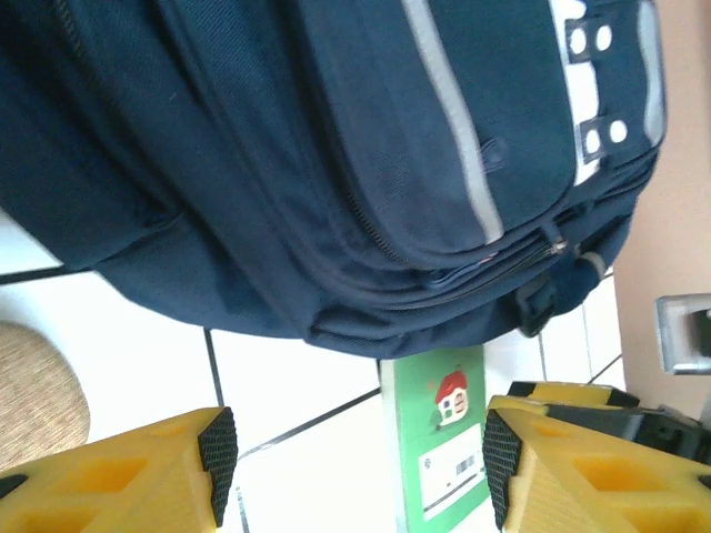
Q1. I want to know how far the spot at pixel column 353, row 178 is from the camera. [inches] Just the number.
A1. 6.0

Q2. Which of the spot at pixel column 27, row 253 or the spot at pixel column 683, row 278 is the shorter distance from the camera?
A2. spot at pixel column 27, row 253

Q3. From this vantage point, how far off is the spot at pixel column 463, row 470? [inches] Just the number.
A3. 11.9

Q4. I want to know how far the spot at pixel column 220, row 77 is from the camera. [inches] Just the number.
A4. 5.2

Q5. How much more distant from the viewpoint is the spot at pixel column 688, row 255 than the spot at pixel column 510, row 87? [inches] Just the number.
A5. 12.4

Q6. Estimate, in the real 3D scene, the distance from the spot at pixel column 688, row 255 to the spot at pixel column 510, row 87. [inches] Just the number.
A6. 18.1

